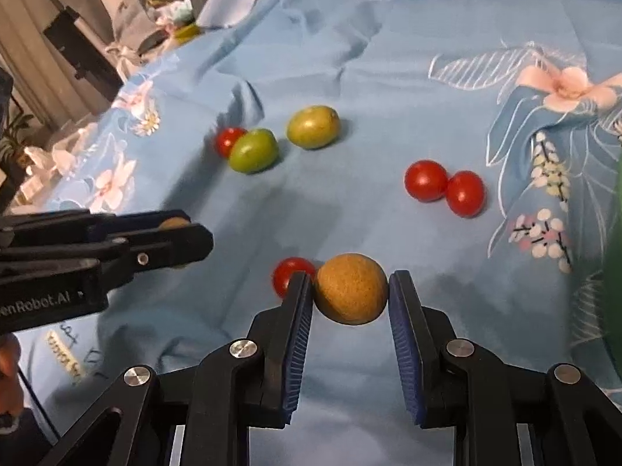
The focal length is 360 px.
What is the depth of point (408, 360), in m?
0.078
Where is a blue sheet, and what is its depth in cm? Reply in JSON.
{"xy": [516, 77], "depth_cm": 26.1}
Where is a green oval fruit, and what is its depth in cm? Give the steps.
Location: (253, 150)
Opposite edges: (246, 133), (259, 171)
Size in the image = sqrt((259 - 246)^2 + (171 - 133)^2) = 40 px
Actual size: about 3.4 cm
Distance = focal length * actual size / size in the image = 360 * 3.4 / 40 = 30.6 cm
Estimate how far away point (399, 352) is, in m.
0.090
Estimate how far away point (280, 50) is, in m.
0.444
